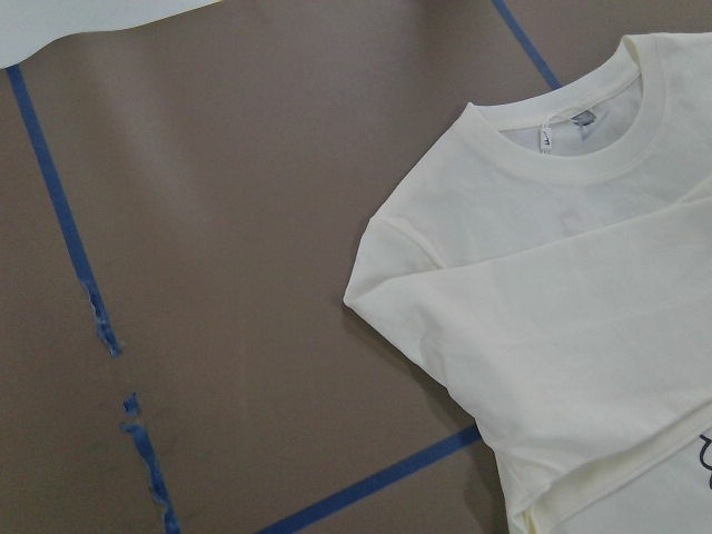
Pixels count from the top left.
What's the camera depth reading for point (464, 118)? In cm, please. Around 41.5cm
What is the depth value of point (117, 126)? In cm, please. Around 39.2cm
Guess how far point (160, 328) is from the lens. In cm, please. Around 34.6cm
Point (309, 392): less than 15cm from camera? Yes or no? No
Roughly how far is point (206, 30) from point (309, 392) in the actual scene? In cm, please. Around 30.6cm
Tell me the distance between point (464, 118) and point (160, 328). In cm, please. Around 27.9cm
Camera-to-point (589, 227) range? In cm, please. Around 39.3cm
